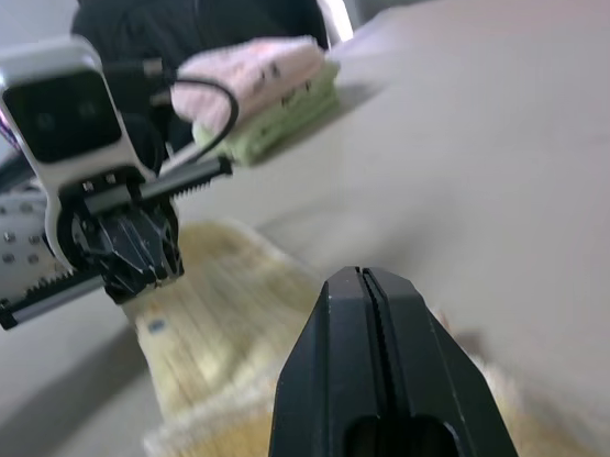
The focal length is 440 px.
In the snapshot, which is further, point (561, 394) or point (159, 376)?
point (159, 376)

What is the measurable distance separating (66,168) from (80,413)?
0.521 ft

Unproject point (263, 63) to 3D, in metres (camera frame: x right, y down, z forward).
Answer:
(-0.041, -0.163, 0.430)

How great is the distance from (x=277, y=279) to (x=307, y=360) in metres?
0.191

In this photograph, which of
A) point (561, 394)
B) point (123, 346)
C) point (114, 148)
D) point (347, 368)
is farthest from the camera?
point (123, 346)

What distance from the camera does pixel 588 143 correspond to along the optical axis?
24.6cm

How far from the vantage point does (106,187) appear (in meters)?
0.199

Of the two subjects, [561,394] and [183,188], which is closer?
[561,394]

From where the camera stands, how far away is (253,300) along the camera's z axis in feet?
0.811

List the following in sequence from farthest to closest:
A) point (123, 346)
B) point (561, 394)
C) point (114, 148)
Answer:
point (123, 346) → point (114, 148) → point (561, 394)

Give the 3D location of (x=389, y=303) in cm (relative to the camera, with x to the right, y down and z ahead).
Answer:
(1.5, 1.3, 7.4)

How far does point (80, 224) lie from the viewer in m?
0.195

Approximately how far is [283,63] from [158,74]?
234mm

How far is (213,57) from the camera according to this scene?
494 millimetres

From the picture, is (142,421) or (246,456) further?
(142,421)

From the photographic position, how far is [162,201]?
0.206 metres

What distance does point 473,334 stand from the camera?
18.0 centimetres

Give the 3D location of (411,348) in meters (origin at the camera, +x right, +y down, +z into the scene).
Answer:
(0.016, 0.018, 0.066)

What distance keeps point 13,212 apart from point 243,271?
129 mm

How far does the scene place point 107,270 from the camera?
197 mm

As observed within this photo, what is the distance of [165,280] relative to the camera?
181 millimetres

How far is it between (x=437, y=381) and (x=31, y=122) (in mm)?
188

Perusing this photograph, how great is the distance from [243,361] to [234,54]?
1.213 feet
